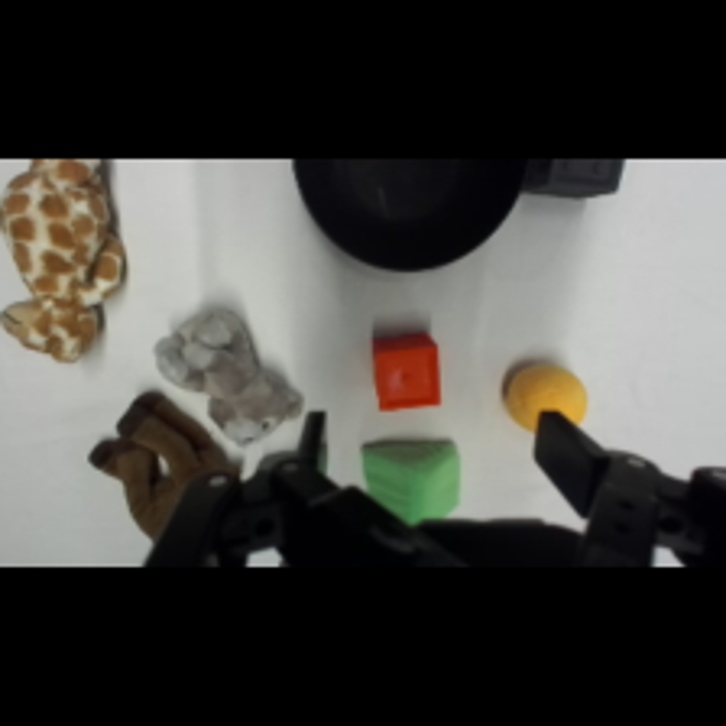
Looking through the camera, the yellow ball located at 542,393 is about 362 mm away.
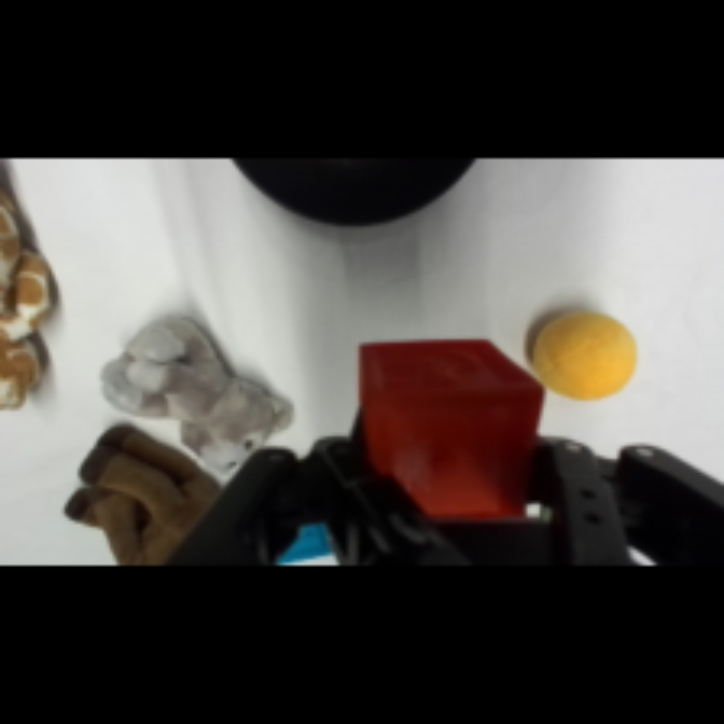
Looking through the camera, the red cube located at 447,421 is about 116 mm away.
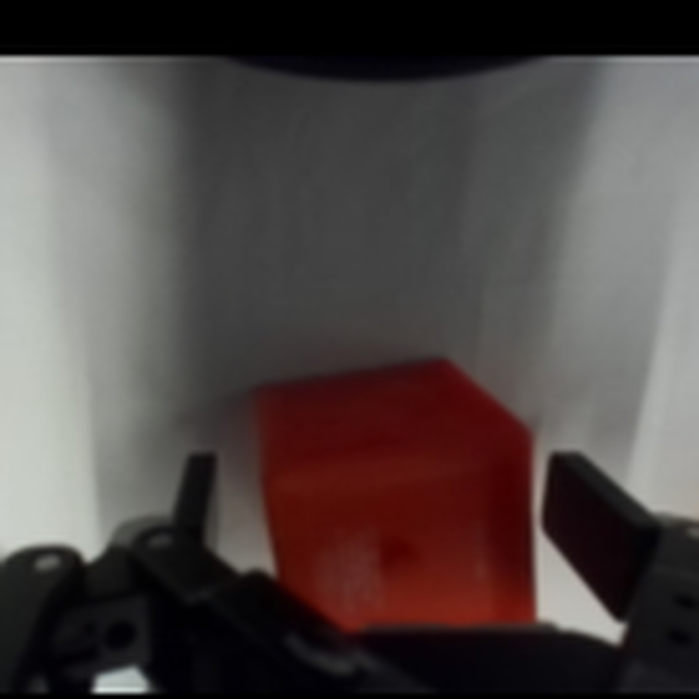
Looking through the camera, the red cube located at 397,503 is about 130 mm away.
